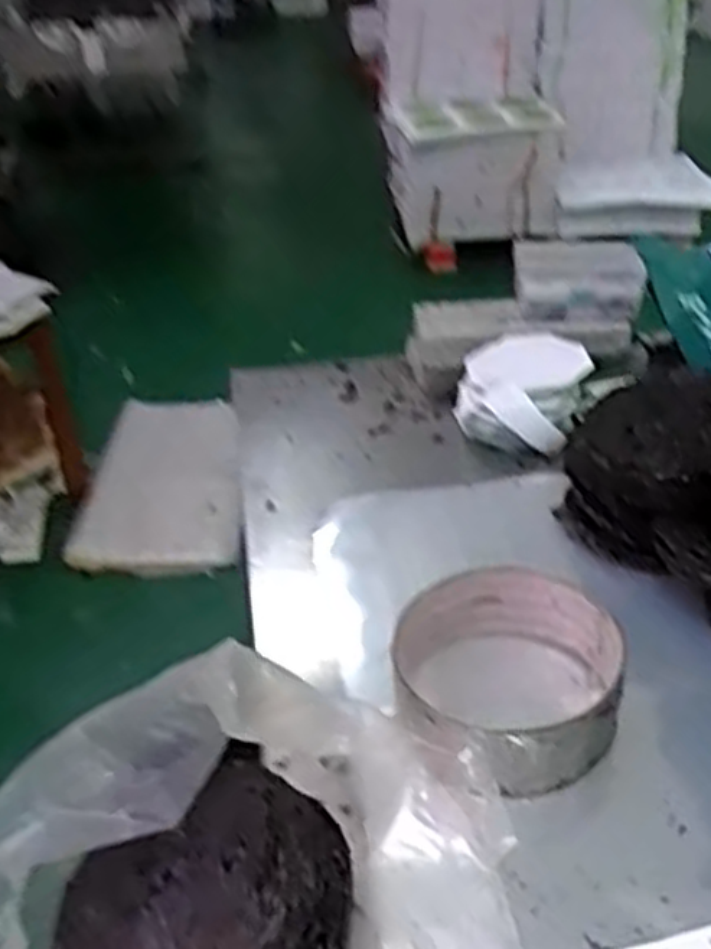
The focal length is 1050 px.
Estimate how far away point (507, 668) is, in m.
0.910
